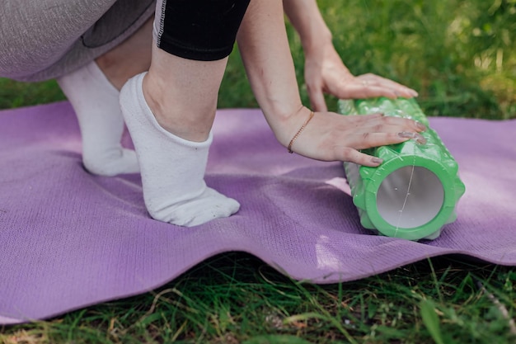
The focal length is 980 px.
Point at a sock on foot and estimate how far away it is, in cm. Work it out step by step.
Position in the image: (171, 167)
Edges: (122, 88), (204, 222)
Apparent size = √((204 − 122)² + (222 − 88)²) = 157 px
Actual size ≈ 20.7 cm
Distance = focal length × actual size / apparent size = 980 × 20.7 / 157 = 129.2 cm
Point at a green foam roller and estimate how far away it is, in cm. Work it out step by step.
Position in the image: (404, 178)
Edges: (377, 99), (425, 237)
Apparent size = √((425 − 377)² + (237 − 99)²) = 146 px
Actual size ≈ 19.3 cm
Distance = focal length × actual size / apparent size = 980 × 19.3 / 146 = 129.5 cm
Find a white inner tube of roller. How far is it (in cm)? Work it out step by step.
Position in the image: (410, 197)
Edges: (378, 212), (441, 183)
Apparent size = √((441 − 378)² + (212 − 183)²) = 69 px
Actual size ≈ 9.2 cm
Distance = focal length × actual size / apparent size = 980 × 9.2 / 69 = 130.7 cm
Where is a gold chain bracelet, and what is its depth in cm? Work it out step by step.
Position in the image: (299, 132)
Edges: (288, 152), (312, 111)
Apparent size = √((312 − 288)² + (152 − 111)²) = 48 px
Actual size ≈ 6.5 cm
Distance = focal length × actual size / apparent size = 980 × 6.5 / 48 = 132.7 cm
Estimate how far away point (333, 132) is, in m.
1.355
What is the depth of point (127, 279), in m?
1.171
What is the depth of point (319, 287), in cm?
119.4
